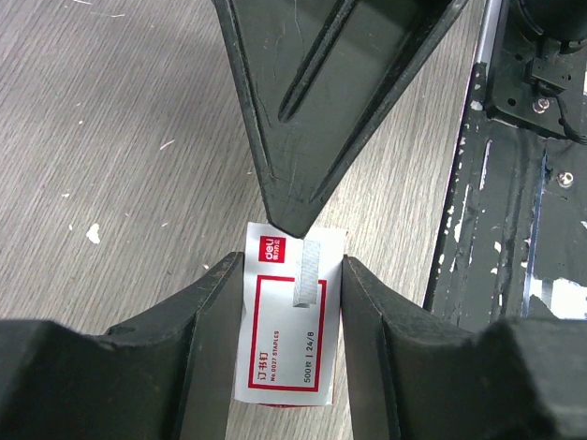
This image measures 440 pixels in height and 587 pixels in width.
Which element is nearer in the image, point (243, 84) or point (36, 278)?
point (243, 84)

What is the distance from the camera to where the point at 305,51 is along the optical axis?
0.098 m

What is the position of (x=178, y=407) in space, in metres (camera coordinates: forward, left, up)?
(0.066, 0.021, -0.034)

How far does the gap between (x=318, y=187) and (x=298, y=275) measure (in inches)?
1.73

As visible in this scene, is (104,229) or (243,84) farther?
(104,229)

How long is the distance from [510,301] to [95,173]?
261mm

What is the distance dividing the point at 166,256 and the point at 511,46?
28.3 cm

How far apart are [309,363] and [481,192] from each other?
17.5 cm

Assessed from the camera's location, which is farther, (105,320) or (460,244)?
(460,244)

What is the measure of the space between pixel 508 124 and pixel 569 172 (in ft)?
0.175

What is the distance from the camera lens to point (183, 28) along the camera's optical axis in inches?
9.40

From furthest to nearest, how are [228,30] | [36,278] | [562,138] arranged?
[562,138] → [36,278] → [228,30]

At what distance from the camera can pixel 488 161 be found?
25.0cm

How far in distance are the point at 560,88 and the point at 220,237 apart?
0.262 metres

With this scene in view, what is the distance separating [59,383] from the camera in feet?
0.120

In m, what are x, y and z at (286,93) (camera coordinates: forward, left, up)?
(0.101, 0.002, 0.035)

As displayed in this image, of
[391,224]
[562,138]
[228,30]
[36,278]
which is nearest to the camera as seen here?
[228,30]

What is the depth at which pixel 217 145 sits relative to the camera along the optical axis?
22.2 cm

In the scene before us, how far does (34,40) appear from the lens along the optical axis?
220mm

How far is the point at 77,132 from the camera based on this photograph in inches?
8.30

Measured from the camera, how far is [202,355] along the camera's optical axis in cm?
7.9

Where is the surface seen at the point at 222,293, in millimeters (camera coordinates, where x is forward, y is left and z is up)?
(100, 19, -20)

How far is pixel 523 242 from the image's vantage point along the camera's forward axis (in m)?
0.238
